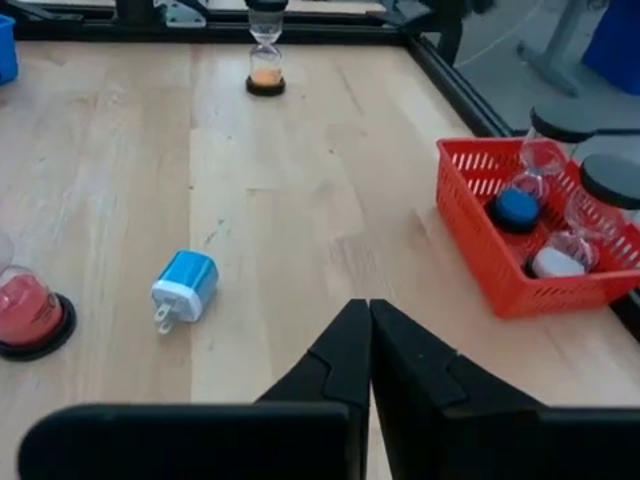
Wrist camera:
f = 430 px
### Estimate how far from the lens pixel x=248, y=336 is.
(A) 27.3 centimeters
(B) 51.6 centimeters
(A)

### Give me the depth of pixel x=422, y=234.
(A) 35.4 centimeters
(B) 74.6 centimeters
(A)

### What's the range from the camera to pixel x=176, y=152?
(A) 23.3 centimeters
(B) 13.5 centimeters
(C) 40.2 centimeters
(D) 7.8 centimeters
(C)

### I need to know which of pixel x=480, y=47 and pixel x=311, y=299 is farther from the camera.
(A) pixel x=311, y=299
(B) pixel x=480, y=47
(B)

